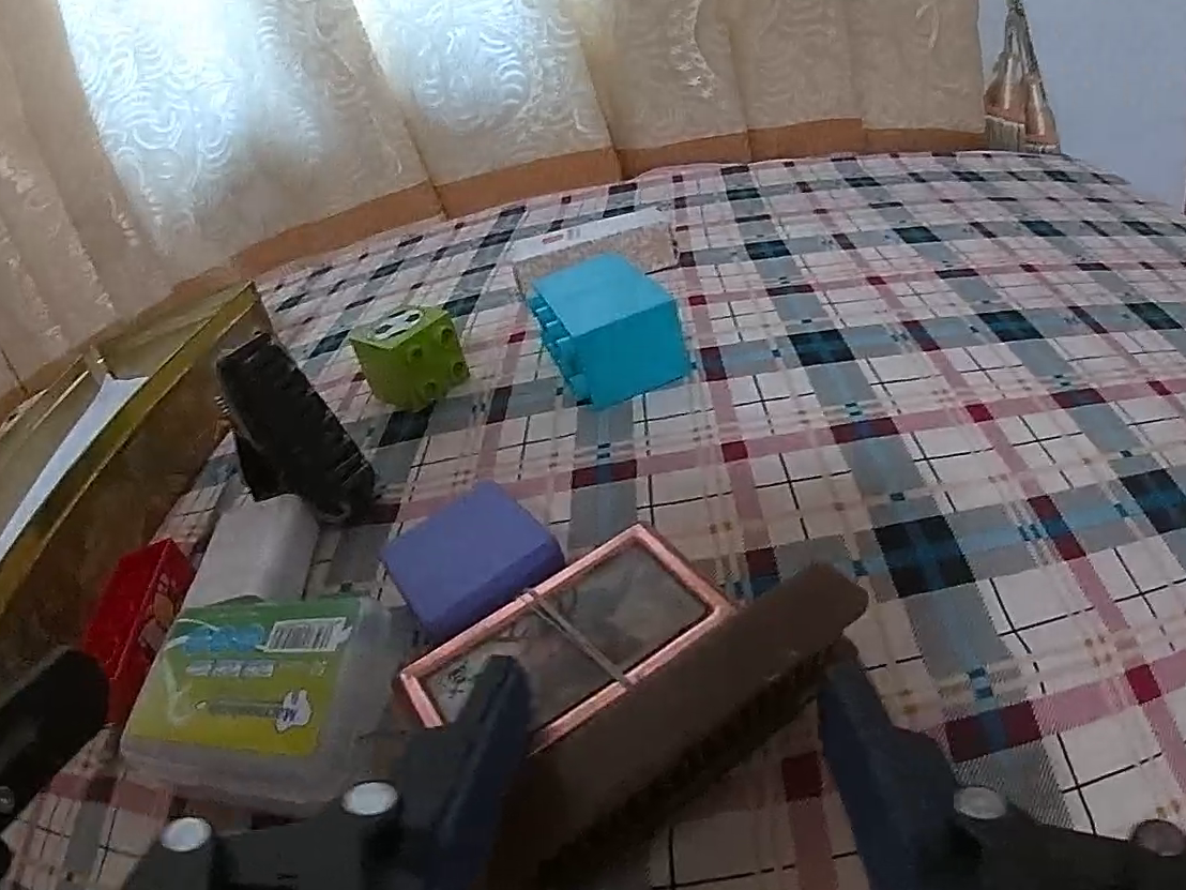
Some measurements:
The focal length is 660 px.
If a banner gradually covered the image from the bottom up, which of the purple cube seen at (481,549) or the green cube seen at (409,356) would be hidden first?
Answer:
the purple cube
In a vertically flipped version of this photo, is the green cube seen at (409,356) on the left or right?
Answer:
left
